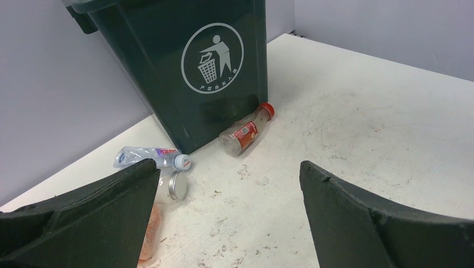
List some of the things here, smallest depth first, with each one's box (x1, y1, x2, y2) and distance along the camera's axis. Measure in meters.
1. dark green trash bin: [70, 0, 268, 154]; 0.424 m
2. clear jar with white lid: [155, 169, 187, 204]; 0.432 m
3. plastic bottle with red cap: [219, 103, 274, 155]; 0.484 m
4. clear bottle with white cap: [113, 147, 191, 171]; 0.546 m

